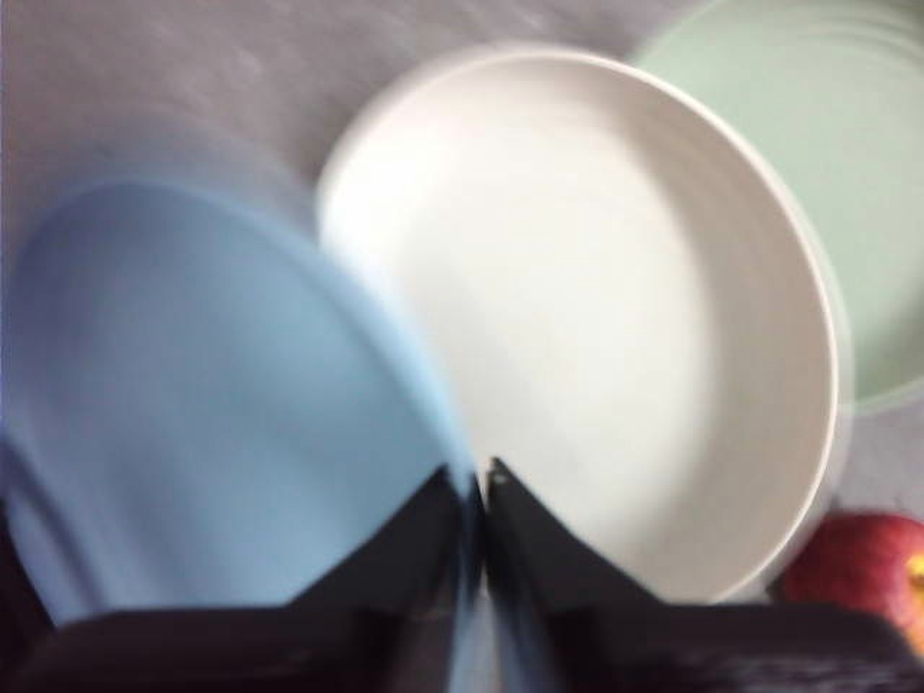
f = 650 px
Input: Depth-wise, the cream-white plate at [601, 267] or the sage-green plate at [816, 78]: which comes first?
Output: the cream-white plate
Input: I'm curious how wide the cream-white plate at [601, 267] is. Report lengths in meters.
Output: 0.174 m
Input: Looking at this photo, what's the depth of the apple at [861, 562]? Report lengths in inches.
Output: 11.6 in
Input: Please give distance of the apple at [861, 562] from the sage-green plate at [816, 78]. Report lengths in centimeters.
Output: 21.7 cm
